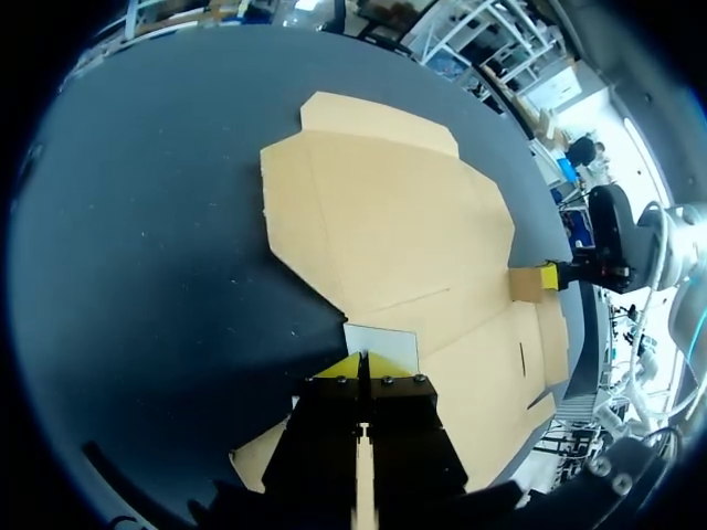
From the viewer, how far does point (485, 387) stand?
0.168 metres

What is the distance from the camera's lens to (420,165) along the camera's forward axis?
196 millimetres

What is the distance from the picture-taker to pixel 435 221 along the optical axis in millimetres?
182

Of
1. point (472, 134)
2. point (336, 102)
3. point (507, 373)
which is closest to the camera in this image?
point (336, 102)

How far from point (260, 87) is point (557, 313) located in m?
0.407

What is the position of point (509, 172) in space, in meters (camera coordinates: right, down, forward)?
(0.259, -0.177, 0.323)

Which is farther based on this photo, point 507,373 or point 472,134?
point 472,134

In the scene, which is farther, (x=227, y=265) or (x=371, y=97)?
(x=371, y=97)

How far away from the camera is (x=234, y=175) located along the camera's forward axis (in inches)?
4.61

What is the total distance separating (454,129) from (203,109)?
0.302 metres

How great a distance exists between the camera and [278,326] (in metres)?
0.111

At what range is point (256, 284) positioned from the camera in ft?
0.364

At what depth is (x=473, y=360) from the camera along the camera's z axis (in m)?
0.167

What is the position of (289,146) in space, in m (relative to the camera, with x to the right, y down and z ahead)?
(-0.049, -0.086, 0.135)

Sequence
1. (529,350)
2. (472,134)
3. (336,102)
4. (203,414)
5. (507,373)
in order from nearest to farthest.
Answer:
(203,414), (336,102), (507,373), (529,350), (472,134)

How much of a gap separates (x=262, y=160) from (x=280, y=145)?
0.069 feet

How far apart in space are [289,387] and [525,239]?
1.108 ft

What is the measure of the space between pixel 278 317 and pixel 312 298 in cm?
2.1

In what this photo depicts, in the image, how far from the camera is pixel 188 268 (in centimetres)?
9.5

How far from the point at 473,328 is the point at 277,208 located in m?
0.171

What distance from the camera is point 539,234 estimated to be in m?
0.319

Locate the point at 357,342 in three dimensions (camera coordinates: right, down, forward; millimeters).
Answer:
(-3, 38, 123)

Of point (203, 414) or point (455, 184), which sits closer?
point (203, 414)
